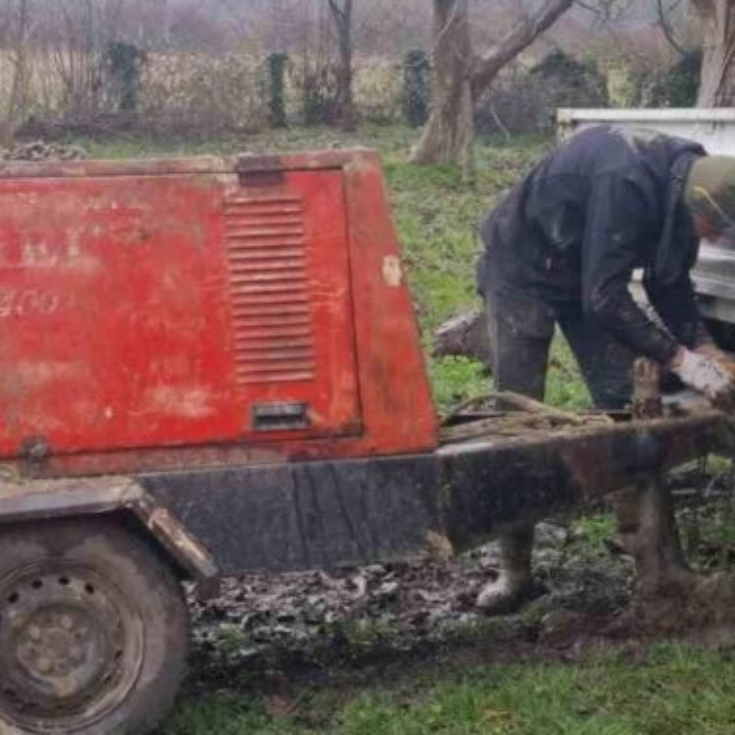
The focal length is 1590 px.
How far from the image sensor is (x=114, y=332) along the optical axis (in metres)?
4.67

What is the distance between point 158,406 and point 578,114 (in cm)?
335

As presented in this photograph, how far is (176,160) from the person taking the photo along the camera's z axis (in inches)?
184

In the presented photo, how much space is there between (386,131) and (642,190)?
22.4 m

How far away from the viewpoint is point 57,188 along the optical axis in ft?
15.1

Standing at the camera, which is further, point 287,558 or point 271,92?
point 271,92

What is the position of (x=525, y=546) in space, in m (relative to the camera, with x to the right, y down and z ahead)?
(0.61, 0.69, 6.14)

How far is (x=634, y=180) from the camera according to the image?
5693 millimetres

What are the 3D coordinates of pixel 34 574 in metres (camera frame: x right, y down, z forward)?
(-0.97, 0.60, 4.58)

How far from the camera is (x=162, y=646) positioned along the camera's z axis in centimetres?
467

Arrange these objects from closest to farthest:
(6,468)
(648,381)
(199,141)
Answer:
(6,468), (648,381), (199,141)

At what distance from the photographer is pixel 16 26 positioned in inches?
1006

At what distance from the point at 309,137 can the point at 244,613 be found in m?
20.6

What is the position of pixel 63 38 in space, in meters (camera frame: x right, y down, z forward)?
(-5.05, -5.47, 26.39)

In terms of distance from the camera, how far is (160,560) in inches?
185

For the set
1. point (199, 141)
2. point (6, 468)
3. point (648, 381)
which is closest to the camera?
point (6, 468)

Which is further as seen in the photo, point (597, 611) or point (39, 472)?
point (597, 611)

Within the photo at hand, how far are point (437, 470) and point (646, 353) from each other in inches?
43.8

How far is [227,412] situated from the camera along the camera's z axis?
477cm

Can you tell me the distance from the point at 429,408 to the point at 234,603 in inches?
68.2

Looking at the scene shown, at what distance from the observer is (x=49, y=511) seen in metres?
4.49

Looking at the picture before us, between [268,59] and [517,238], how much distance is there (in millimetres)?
21544

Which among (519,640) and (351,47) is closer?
(519,640)
